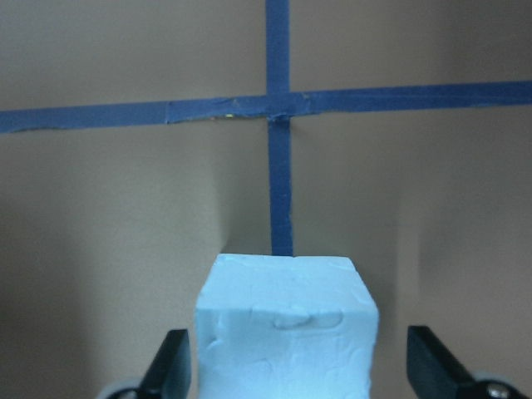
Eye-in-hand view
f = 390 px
what correction lines the end effector up with the block? horizontal and vertical
A: 0.005 meters to the left / 0.023 meters up
B: 0.005 meters to the left / 0.023 meters down
A
From this vantage point, how far off is the block?
A: 0.016 meters
B: 0.122 meters
C: 0.031 meters
D: 0.062 meters
B
